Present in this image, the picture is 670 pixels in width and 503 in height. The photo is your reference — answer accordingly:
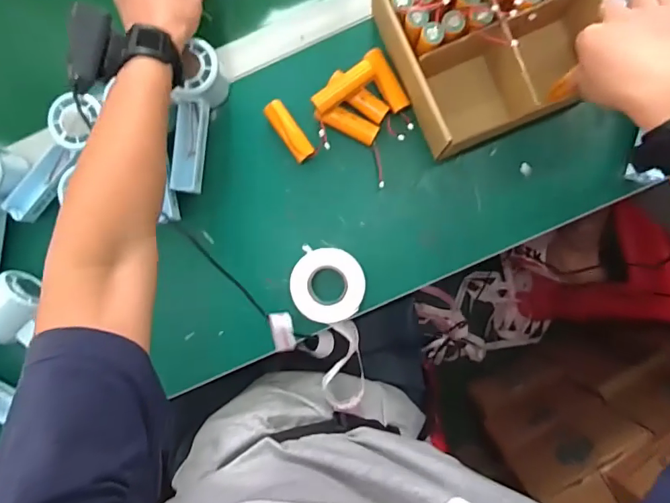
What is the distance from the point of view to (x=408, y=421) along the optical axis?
0.571 m

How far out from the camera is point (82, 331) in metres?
0.277

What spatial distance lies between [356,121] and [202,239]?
0.703 feet

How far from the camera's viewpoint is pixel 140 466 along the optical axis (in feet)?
0.895

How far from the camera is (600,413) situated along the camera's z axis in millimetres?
855

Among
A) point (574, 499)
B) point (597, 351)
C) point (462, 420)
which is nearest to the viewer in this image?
point (574, 499)

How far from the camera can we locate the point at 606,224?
0.805 metres

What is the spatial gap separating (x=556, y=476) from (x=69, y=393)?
2.590ft

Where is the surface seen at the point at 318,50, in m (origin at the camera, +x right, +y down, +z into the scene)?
(-0.019, -0.224, 0.520)

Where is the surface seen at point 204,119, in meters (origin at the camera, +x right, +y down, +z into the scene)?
(-0.140, -0.142, 0.503)

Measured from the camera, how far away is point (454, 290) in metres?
1.268

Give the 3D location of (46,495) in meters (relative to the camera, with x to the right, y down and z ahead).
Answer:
(-0.141, 0.119, 0.229)

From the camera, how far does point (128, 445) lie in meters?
0.262

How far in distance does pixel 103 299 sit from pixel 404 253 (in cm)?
31.7

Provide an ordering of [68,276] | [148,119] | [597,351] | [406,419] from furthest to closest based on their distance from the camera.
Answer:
1. [597,351]
2. [406,419]
3. [148,119]
4. [68,276]

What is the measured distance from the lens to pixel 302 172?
1.726 ft

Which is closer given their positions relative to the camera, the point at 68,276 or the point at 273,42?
the point at 68,276

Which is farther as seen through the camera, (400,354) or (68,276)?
(400,354)

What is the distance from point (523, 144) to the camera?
0.513 m

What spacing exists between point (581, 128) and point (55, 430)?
54.7cm

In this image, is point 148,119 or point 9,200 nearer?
point 148,119

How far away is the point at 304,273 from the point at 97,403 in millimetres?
272

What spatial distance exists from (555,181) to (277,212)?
312 mm
